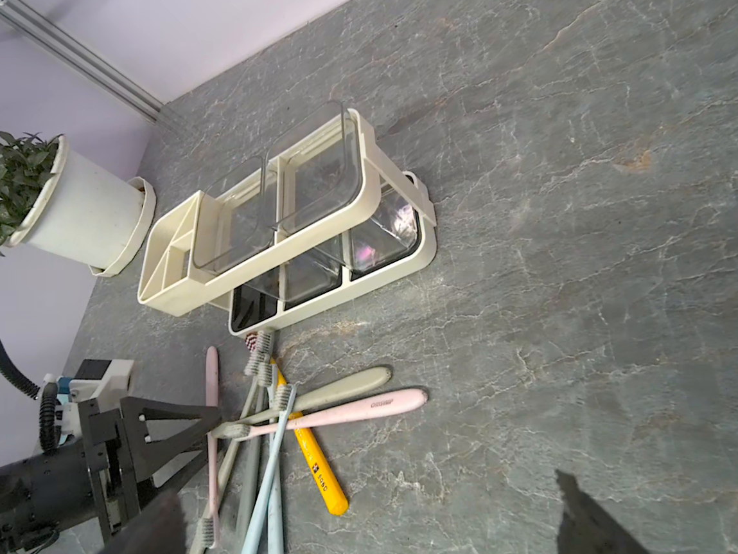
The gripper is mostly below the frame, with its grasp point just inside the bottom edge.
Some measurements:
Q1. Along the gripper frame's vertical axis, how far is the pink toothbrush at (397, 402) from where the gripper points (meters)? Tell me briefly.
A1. Shift 0.127 m down.

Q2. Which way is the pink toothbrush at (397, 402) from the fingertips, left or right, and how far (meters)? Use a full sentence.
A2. The horizontal offset in the image from the tool tip to the pink toothbrush at (397, 402) is 0.019 m to the right.

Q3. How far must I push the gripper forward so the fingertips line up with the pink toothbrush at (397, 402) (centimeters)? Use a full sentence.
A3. Along the tool axis, the pink toothbrush at (397, 402) sits beyond the tool tip by 17.7 cm.

